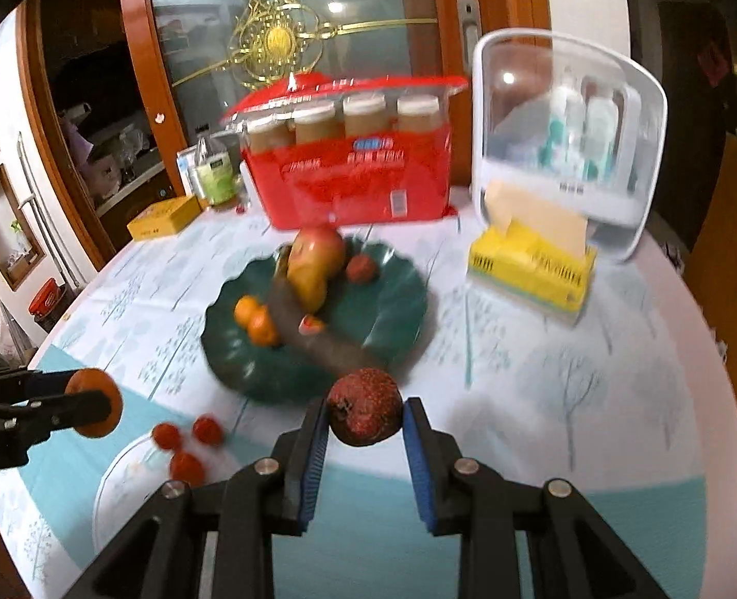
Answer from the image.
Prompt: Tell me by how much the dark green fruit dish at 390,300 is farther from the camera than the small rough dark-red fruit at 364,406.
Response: 22.3 cm.

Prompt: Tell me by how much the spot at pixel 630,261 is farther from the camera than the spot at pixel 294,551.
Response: 18.7 cm.

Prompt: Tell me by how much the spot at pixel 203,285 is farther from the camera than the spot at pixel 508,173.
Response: 9.0 cm.

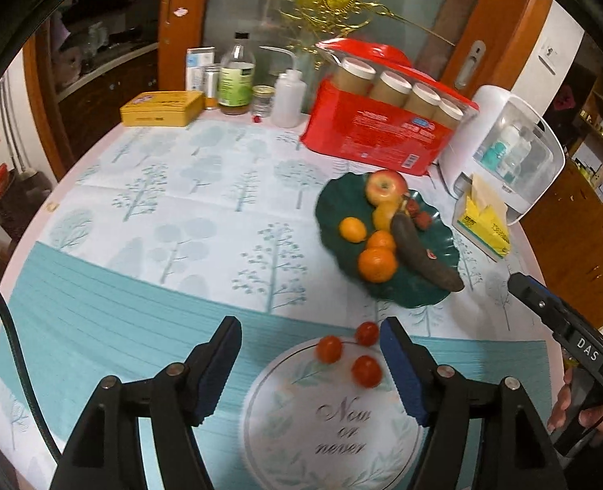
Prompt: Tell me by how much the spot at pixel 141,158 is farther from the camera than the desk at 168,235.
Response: 7.5 cm.

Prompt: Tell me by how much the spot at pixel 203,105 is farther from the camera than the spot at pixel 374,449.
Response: 30.0 cm.

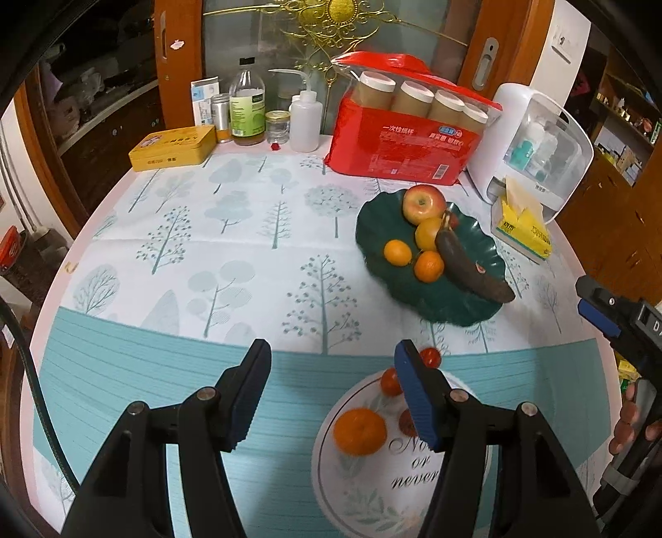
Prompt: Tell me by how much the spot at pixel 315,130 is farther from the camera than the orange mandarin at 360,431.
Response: 26.0 cm.

